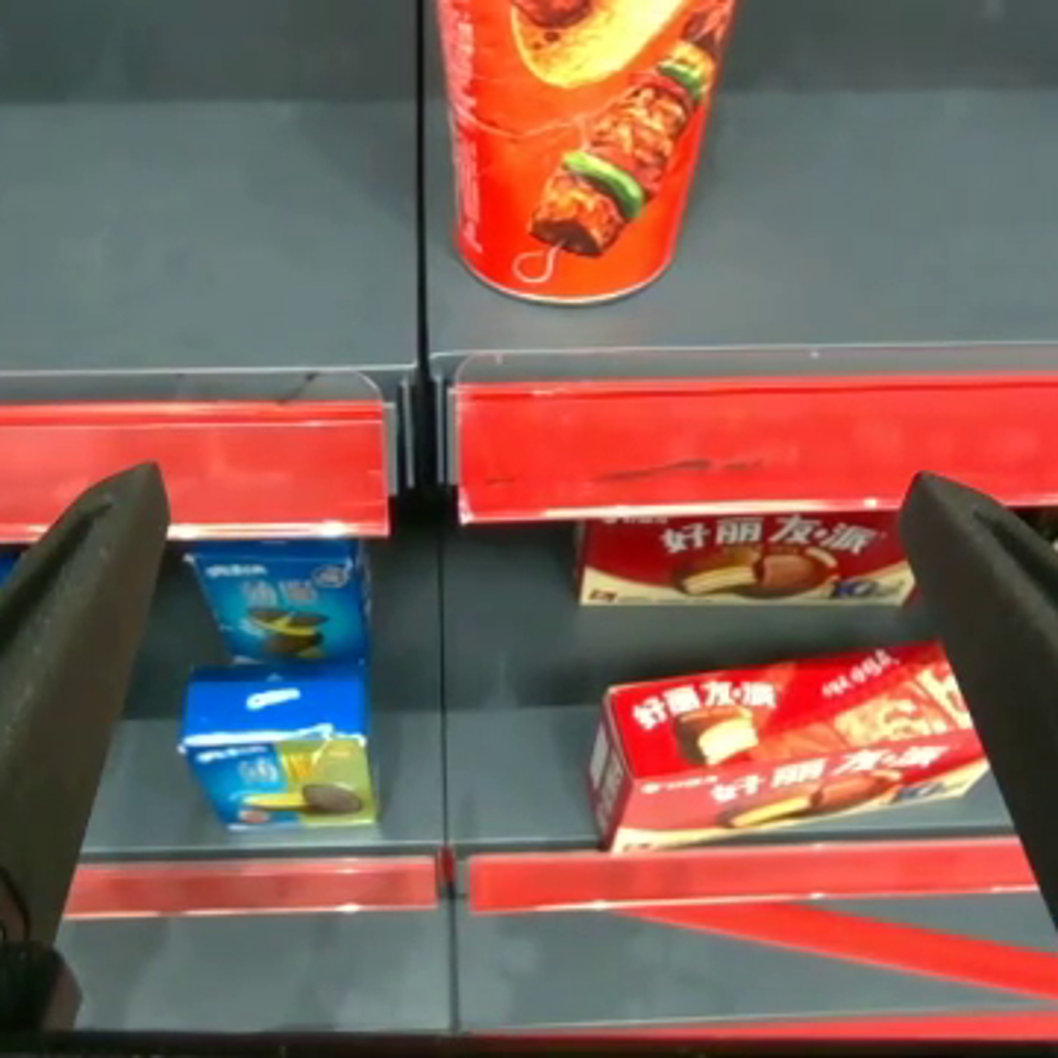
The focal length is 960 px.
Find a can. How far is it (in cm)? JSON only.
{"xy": [583, 74], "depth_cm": 23.4}
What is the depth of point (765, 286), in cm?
29.5
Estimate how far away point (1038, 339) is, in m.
0.282
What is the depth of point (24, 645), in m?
0.092
